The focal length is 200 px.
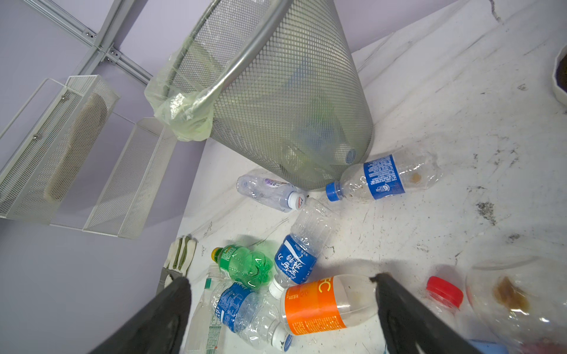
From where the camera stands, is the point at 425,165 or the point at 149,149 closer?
the point at 425,165

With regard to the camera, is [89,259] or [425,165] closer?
[425,165]

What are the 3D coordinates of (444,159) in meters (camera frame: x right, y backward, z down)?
(0.242, -0.293, -0.017)

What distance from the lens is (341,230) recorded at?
13.56 inches

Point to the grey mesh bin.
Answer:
(291, 91)

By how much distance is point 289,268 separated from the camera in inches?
12.26

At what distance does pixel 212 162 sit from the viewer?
0.71 m

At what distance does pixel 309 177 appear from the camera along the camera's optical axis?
1.143ft

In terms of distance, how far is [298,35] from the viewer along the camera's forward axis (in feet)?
0.59

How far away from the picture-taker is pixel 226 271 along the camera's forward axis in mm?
393

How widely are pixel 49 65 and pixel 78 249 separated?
45.5 centimetres

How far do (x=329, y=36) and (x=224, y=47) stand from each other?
0.23 m

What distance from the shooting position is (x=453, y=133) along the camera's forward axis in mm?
299

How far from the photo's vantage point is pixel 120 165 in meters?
0.59

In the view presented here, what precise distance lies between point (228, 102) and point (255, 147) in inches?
3.07

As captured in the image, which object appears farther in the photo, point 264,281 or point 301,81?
point 264,281

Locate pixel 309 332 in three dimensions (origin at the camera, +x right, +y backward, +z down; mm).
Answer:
(40, -274, 208)

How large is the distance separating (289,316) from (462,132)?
0.35 metres
